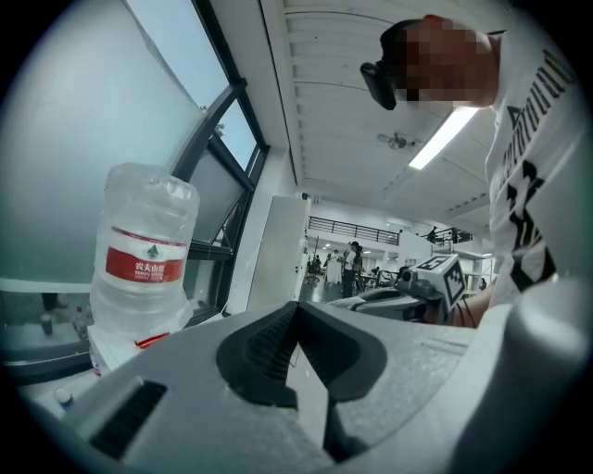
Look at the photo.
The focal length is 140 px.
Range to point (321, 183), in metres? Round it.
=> 2.90 m
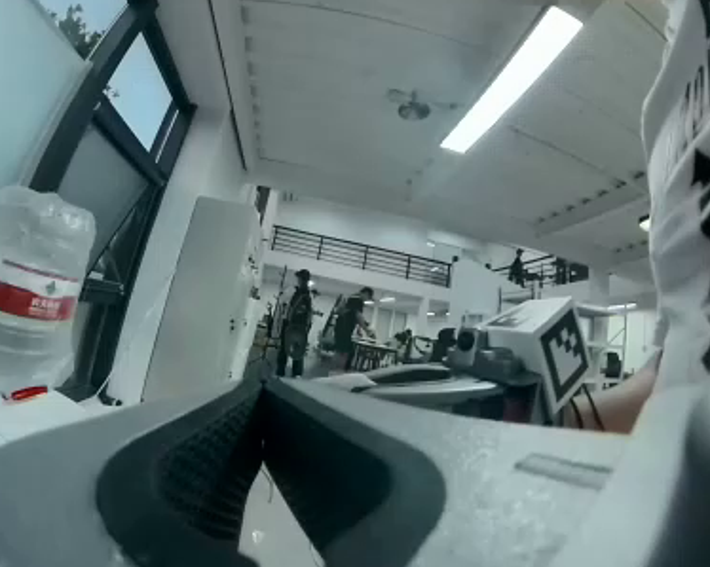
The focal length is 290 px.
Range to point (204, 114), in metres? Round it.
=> 1.72 m
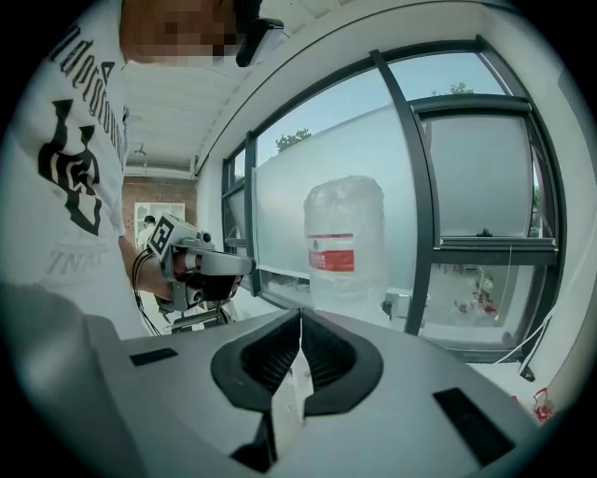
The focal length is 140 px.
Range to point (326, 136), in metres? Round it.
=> 0.96 m
